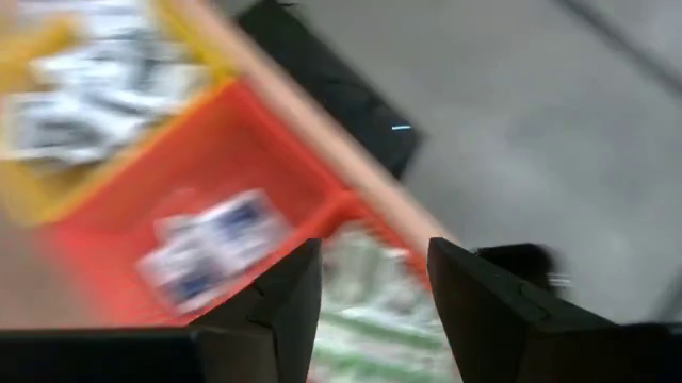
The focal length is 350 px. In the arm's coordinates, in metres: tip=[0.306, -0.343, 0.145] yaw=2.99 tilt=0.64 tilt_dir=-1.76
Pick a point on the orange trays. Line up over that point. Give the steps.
Orange trays: at (245, 160)
Spot straight below the gripper: (358, 269)
Gap right in the picture ~ -0.082 m
Gap up in the picture ~ 0.084 m
Picture right, in the arm's axes = (cos(yaw), sin(yaw)) = (cos(2.99), sin(2.99)) = (-0.989, 0.151)
Picture up, in the arm's axes = (-sin(yaw), cos(yaw)) = (-0.151, -0.989)
Move = gap right * picture right + gap up * picture up = -0.082 * (-0.989, 0.151) + 0.084 * (-0.151, -0.989) = (0.068, -0.095) m
New position = tip + move = (0.306, -0.343) + (0.068, -0.095) = (0.374, -0.438) m
Length of the move = sqrt(0.068**2 + (-0.095)**2) = 0.117 m
Lined up before the move (within 0.02 m)? 0.117 >= 0.02, so no
